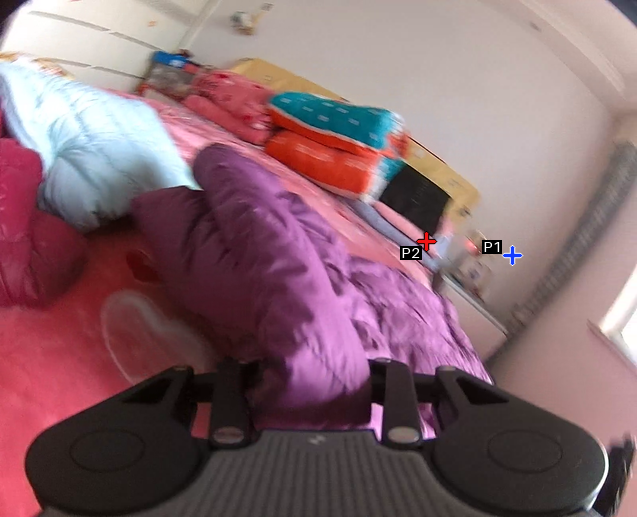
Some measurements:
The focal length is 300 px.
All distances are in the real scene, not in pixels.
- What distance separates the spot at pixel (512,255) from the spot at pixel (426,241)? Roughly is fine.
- 0.8 m
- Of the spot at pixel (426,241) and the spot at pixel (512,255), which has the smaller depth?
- the spot at pixel (426,241)
